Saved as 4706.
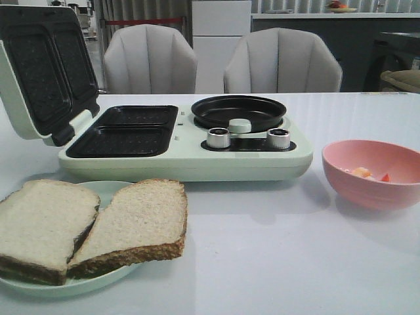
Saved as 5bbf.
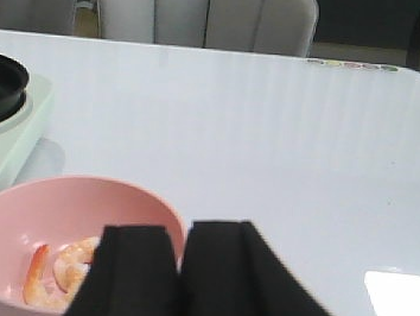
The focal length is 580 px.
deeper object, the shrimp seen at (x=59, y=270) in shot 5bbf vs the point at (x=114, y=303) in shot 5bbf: the shrimp seen at (x=59, y=270) in shot 5bbf
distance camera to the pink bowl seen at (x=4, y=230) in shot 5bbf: 363 millimeters
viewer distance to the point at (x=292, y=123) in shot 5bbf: 679 millimeters
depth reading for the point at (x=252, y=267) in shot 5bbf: 99 millimeters
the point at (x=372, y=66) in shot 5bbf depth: 904 millimeters
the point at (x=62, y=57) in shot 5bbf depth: 791 millimeters
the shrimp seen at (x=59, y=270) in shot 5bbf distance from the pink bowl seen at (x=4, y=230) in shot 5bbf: 43 millimeters
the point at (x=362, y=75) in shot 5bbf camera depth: 859 millimeters
